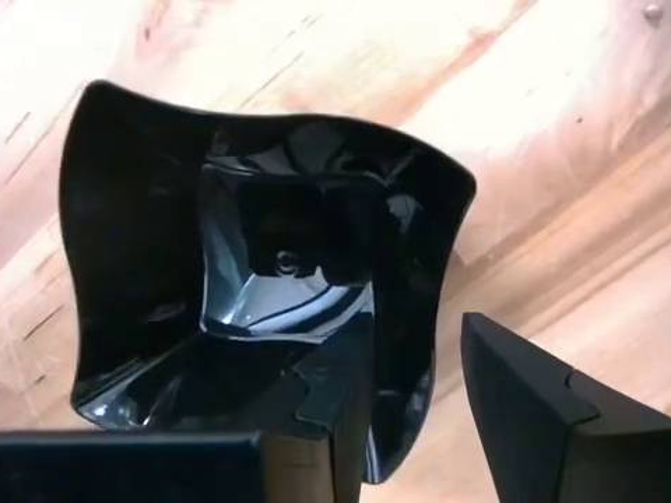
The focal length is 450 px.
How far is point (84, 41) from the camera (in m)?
0.122
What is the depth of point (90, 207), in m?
0.123
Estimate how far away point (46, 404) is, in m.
0.155
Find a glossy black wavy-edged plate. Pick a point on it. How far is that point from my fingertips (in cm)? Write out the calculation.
Where the fingertips would meet: at (424, 330), depth ≈ 10.9 cm
Glossy black wavy-edged plate: at (262, 228), depth ≈ 12.8 cm
Ahead = object depth - fingertip depth = 12.8 - 10.9 = 1.9 cm
Right of the fingertips ≈ -4.4 cm
Down from the fingertips ≈ -2.5 cm
Distance = sqrt(ahead^2 + right^2 + down^2) = sqrt(1.9^2 + (-4.4)^2 + (-2.5)^2) = 5.4 cm
